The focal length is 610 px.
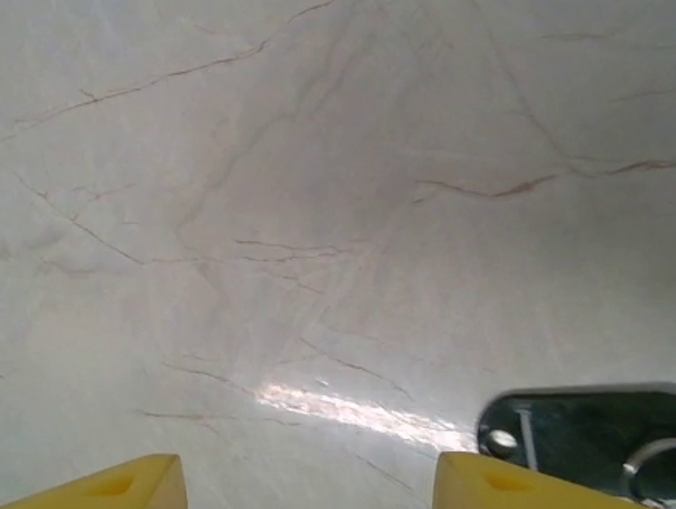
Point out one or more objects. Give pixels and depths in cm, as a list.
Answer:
- key (600,444): 13.3 cm

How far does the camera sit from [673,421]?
12.7cm

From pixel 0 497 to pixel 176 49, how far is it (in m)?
0.189

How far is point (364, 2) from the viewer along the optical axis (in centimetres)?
14.1

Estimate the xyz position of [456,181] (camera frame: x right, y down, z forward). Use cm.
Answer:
(2.6, -1.6, 13.9)

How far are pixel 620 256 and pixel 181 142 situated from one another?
114 millimetres

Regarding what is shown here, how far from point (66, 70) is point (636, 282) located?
0.166 meters

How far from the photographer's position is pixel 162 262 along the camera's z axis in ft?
0.585

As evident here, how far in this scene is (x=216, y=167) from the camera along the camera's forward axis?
0.165 m

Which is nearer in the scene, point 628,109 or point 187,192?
point 628,109

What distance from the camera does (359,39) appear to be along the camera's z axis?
143 mm

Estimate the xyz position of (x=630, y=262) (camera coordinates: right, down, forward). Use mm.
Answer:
(59, 2, 127)

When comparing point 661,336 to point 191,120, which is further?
point 191,120

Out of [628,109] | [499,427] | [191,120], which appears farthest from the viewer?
[191,120]

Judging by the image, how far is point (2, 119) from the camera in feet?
0.649

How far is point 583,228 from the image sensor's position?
0.130 metres

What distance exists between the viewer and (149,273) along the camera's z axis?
0.593ft

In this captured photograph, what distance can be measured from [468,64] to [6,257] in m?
0.168
